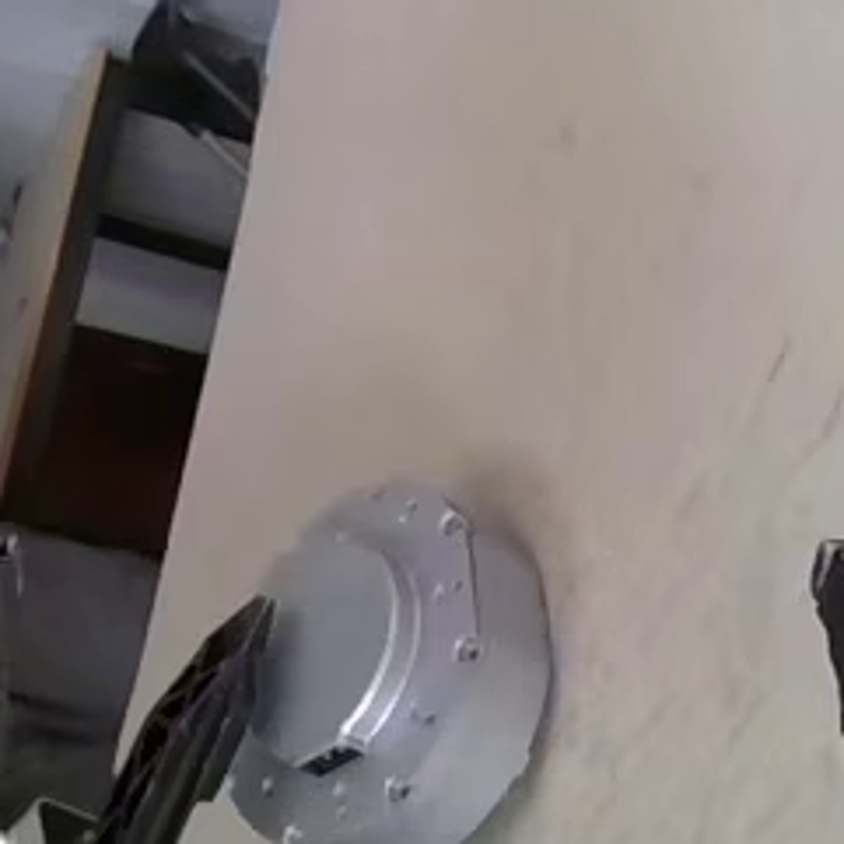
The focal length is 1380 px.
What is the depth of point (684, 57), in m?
0.307
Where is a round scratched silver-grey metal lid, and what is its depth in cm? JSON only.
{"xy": [407, 663], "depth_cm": 29.7}
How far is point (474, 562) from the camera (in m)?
0.307
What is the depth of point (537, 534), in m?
0.321
